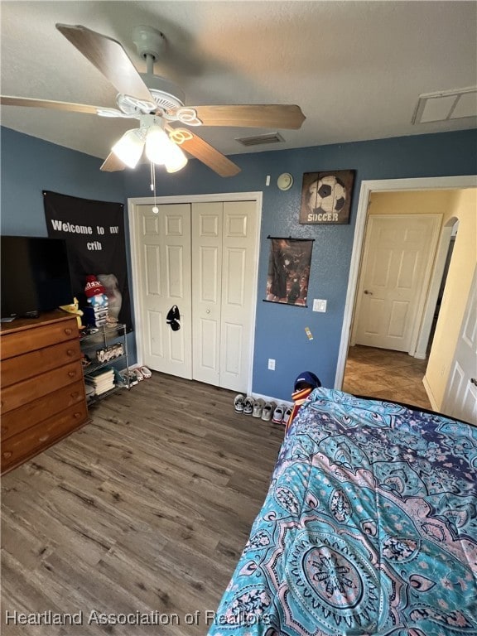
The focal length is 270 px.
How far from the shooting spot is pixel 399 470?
1.21 metres

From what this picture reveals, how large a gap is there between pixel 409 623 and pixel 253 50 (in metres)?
2.04

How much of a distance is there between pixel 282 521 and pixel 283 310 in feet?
6.21

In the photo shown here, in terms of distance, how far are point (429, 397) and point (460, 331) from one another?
133 centimetres

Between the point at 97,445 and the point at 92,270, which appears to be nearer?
the point at 97,445

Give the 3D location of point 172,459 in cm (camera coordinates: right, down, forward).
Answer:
(-52, 111, 215)

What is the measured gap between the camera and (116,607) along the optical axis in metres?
1.27

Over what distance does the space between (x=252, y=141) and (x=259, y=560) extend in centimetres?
255

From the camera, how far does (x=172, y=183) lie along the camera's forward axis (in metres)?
2.88

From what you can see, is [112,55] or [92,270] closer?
[112,55]

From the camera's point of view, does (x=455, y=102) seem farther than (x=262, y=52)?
Yes

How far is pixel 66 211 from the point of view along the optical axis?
8.39 feet

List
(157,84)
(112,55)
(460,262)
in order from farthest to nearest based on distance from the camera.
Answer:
(460,262)
(157,84)
(112,55)

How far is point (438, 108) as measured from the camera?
1.60m

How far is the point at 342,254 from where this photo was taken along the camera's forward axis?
234 cm

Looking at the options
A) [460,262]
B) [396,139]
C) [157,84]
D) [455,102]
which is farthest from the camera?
[460,262]

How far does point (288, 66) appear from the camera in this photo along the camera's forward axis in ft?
4.19

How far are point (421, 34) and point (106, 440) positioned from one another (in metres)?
3.10

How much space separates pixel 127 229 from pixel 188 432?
2361mm

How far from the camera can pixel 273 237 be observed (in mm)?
2543

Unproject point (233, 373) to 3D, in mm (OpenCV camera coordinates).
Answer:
(-62, 632, 3123)

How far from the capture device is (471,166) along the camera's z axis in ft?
6.17

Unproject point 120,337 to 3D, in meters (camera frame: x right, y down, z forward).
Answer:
(-1.43, 0.24, 3.31)
